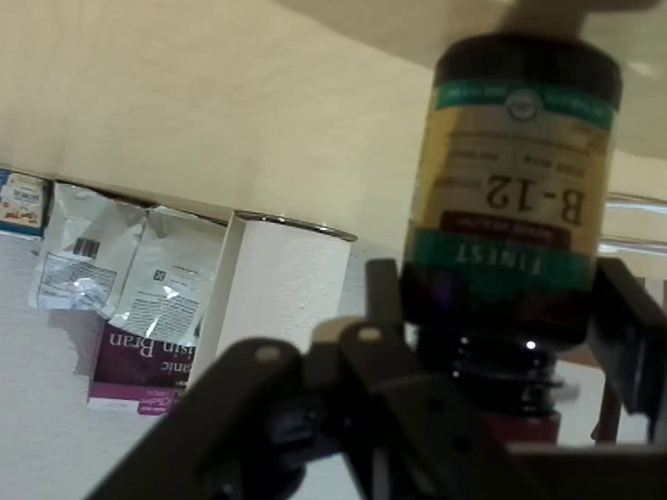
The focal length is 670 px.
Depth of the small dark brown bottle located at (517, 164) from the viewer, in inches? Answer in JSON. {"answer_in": 5.7}
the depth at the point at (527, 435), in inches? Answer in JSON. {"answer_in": 5.7}
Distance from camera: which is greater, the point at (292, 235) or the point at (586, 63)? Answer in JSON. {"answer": "point at (292, 235)"}
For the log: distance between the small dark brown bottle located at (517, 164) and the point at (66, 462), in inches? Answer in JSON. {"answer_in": 41.7}
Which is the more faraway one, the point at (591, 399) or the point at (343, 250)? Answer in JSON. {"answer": "point at (591, 399)"}
